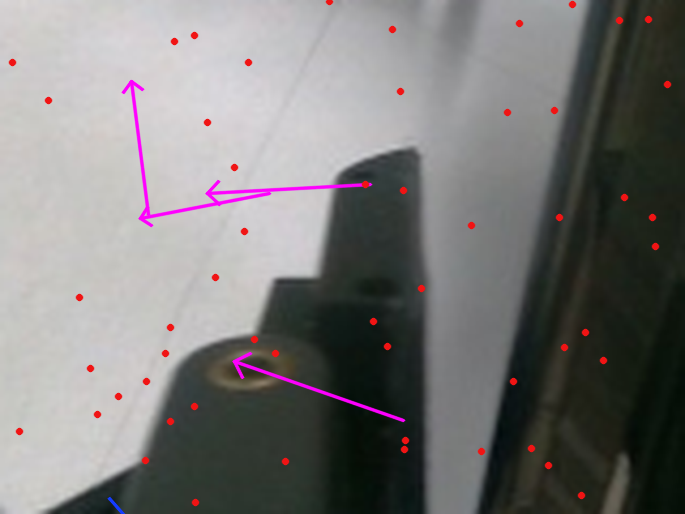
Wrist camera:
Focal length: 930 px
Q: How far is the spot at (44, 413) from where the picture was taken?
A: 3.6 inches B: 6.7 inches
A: B: 6.7 inches
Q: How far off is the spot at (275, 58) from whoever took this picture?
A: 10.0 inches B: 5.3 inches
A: A: 10.0 inches
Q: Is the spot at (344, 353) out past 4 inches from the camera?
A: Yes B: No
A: B: No
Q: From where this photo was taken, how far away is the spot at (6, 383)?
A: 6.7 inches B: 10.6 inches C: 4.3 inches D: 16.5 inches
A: A: 6.7 inches
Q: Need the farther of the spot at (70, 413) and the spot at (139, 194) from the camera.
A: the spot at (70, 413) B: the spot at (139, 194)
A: B: the spot at (139, 194)
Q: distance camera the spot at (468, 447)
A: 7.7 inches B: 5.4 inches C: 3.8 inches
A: A: 7.7 inches
